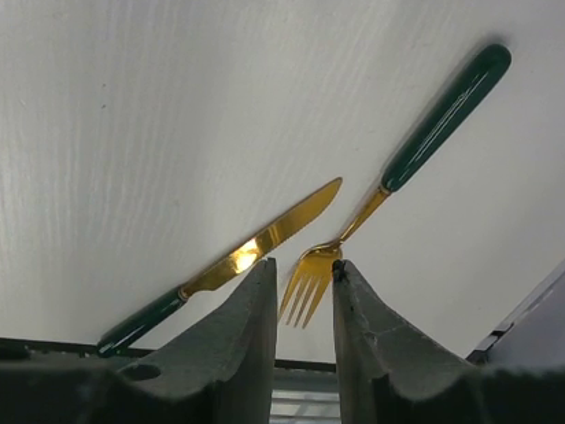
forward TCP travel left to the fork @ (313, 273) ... 8.3 cm.
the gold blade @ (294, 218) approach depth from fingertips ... 8.7 cm.
